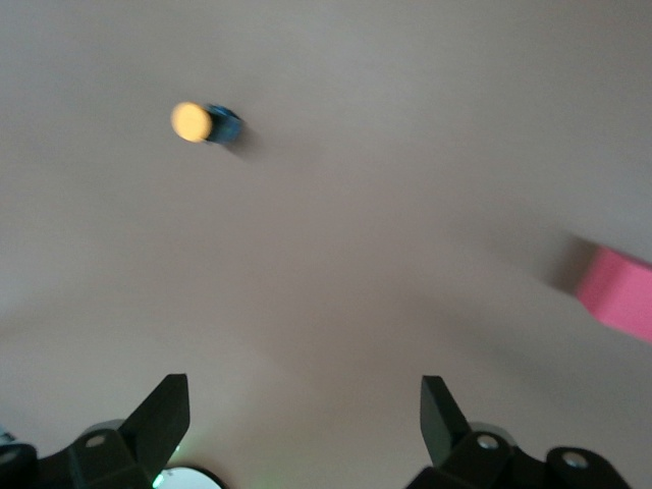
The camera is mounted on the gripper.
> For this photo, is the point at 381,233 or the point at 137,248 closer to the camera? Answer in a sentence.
Between the point at 381,233 and the point at 137,248, the one closer to the camera is the point at 381,233.
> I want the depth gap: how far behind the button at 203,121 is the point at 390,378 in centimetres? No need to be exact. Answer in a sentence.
Along the optical axis, the point at 390,378 is offset behind the button at 203,121 by 10cm.
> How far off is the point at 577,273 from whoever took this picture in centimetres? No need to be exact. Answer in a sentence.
As far as I can tell, the point at 577,273 is 41cm from the camera.
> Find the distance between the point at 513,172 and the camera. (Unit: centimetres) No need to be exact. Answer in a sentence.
In camera coordinates, the point at 513,172 has a depth of 40cm.
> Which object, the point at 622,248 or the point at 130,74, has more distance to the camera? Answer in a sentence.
Between the point at 622,248 and the point at 130,74, the more distant from the lens is the point at 130,74.
